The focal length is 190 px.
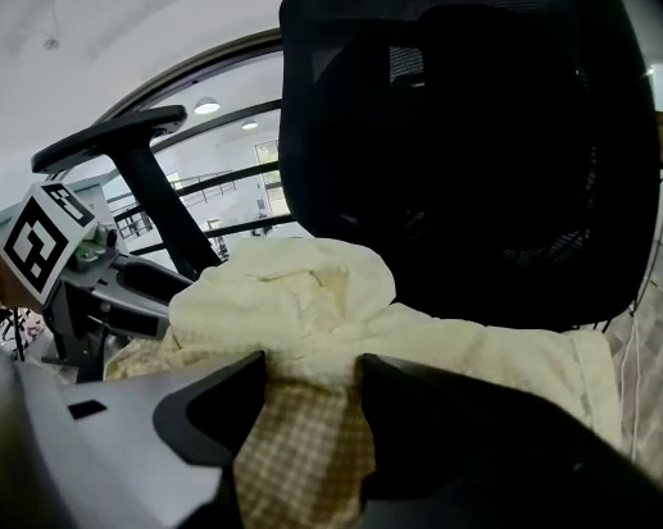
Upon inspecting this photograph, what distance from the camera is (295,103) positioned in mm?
250

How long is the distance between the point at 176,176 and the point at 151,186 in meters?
5.84

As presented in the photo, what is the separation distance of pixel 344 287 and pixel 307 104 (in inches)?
11.74

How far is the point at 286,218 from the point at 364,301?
0.60 m

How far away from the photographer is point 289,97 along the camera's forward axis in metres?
0.25

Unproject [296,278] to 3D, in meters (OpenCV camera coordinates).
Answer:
(-0.019, 0.008, 0.103)

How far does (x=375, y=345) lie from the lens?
0.10 meters

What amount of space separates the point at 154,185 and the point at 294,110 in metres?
0.26

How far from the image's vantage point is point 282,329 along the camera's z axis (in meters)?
0.09

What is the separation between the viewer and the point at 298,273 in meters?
0.10

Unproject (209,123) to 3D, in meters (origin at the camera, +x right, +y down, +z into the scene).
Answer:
(-0.372, -0.442, 0.444)

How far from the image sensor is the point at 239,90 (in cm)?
353.0

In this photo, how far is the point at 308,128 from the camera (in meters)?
0.26

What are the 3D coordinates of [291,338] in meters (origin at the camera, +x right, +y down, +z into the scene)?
(-0.020, 0.038, 0.092)

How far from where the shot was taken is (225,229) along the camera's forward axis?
0.68 metres

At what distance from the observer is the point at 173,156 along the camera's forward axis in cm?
378.1
